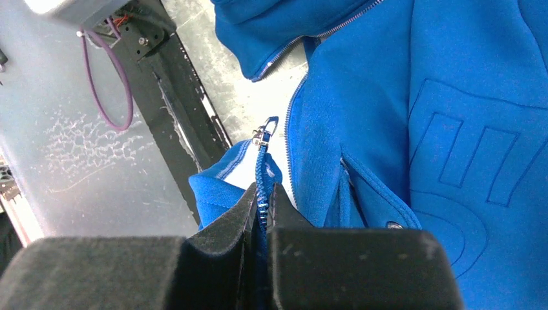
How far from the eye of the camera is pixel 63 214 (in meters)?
0.551

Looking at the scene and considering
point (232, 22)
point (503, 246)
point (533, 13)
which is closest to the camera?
point (533, 13)

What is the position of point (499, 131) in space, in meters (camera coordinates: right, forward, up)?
(0.197, 0.248, 0.020)

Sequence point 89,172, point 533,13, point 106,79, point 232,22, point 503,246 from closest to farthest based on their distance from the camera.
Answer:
point 533,13, point 503,246, point 232,22, point 106,79, point 89,172

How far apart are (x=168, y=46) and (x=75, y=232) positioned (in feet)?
1.370

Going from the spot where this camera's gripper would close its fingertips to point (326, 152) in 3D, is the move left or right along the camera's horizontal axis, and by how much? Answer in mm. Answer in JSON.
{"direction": "right", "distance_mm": 36}

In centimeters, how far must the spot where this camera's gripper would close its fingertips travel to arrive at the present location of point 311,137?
5.7

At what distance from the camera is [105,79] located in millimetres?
463

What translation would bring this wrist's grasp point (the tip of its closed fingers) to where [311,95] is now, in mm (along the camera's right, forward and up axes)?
(31, 70, 64)

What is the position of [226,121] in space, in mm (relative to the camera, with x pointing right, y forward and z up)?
(-75, 403, 46)

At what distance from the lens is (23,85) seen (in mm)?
533

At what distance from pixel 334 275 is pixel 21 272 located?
35mm

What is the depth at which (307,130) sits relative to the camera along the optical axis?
19.4 centimetres

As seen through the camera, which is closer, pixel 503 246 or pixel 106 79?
pixel 503 246

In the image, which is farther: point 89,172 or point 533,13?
point 89,172

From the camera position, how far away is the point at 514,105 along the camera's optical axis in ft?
0.800

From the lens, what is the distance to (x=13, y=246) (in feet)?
2.220

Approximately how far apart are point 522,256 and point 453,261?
0.058 metres

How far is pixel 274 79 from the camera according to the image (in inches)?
14.55

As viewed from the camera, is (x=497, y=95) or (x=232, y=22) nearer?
(x=497, y=95)

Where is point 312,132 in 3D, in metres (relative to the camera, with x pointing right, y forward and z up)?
(0.023, 0.192, 0.014)

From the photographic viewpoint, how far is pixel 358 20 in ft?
0.822

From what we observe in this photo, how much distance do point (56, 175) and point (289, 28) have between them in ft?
1.752

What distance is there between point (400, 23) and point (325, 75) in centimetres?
8.9

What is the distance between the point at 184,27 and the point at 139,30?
7.4cm

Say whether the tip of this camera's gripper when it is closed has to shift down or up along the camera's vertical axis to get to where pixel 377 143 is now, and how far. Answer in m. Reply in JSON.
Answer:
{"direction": "up", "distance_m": 0.028}

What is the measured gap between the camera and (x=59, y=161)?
533 mm
